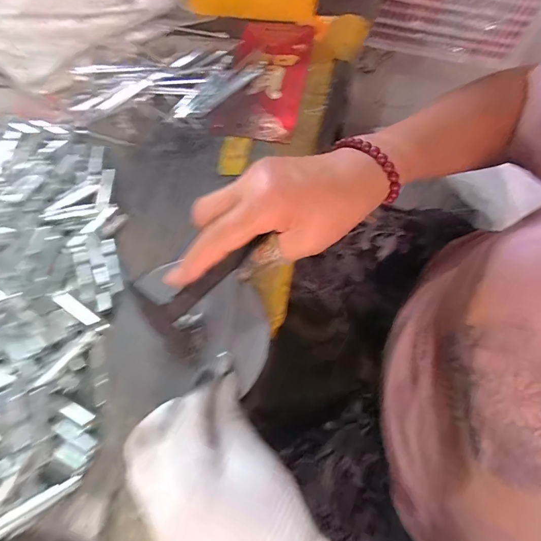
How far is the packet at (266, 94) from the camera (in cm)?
40.4
